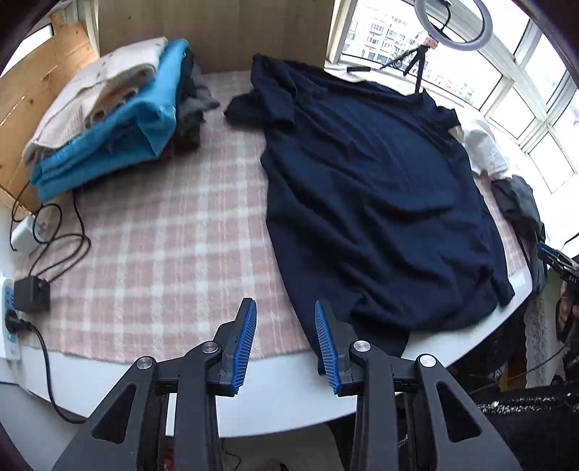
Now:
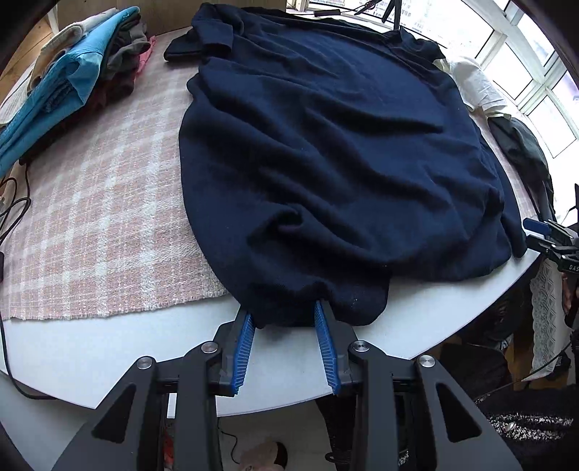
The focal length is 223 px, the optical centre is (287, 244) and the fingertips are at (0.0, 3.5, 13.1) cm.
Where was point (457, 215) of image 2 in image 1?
[456, 289]
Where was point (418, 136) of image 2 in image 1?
[435, 218]
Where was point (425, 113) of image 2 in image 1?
[441, 194]
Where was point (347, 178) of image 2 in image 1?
[389, 265]
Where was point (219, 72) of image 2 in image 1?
[293, 157]
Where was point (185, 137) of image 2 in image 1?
[276, 223]
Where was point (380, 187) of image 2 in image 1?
[408, 270]
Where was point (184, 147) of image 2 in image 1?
[276, 233]
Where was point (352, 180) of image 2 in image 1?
[391, 266]
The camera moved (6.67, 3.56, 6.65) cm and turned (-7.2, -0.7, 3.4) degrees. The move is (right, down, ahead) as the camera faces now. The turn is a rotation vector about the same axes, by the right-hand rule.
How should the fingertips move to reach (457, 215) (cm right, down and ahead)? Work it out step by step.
In image 1: (456, 289)
Lens distortion: too large to triangulate
Depth ≈ 13.6 cm
Right of the camera ≈ 13.3 cm
Down from the camera ≈ -2.3 cm
Offset = (right, down, depth) − fingertips = (13.3, -2.3, 13.6) − (0.0, 3.5, 13.1) = (13.3, -5.8, 0.5) cm
Between the fingers? no
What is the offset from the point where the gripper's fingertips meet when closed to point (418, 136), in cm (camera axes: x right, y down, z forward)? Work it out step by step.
In image 1: (435, 218)
Lens distortion: too large to triangulate
Depth ≈ 17.0 cm
Right of the camera ≈ 12.7 cm
Down from the camera ≈ -10.5 cm
Offset = (right, down, depth) − fingertips = (12.7, -10.5, 17.0) − (0.0, 3.5, 13.1) = (12.7, -14.0, 3.9) cm
Between the fingers? no
